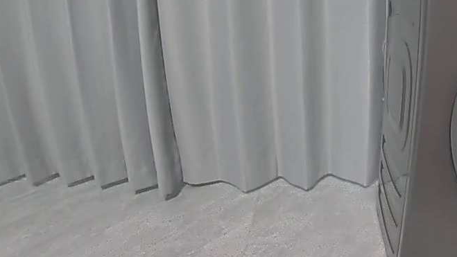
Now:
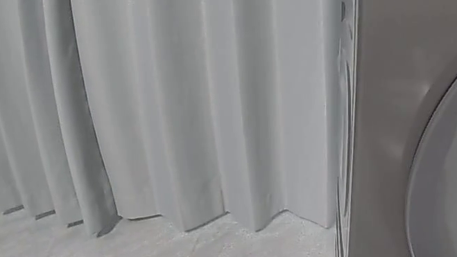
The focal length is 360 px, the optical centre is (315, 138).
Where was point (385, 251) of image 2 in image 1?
[436, 166]
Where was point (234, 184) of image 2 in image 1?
[289, 150]
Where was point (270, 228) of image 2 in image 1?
[318, 188]
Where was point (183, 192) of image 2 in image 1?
[247, 158]
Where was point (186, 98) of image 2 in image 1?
[254, 77]
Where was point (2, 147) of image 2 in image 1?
[74, 124]
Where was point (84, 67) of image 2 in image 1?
[165, 51]
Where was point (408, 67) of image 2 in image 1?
[453, 41]
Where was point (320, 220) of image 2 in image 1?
[360, 181]
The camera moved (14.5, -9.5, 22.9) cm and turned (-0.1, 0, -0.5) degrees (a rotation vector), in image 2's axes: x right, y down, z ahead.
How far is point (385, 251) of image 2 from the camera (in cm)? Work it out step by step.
Match in image 1: (436, 166)
Lens distortion: too large to triangulate
Depth by eye ~ 45.7 cm
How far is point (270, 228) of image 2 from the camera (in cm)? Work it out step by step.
Match in image 1: (318, 188)
Lens distortion: small
Without the rotation = (318, 188) rotated by (0.1, 0, 0.5) degrees = (318, 187)
Disparity in x = 318 - 270 = 48 px
Pixels from centre = 318 - 315 = 3 px
Depth = (focal length * move right - pixels from centre * move ahead) / disparity = (360 * 14.5 - 3 * 22.9) / 48 = (5220 - 68.7) / 48 = 5151.3 / 48 = 107.3 cm
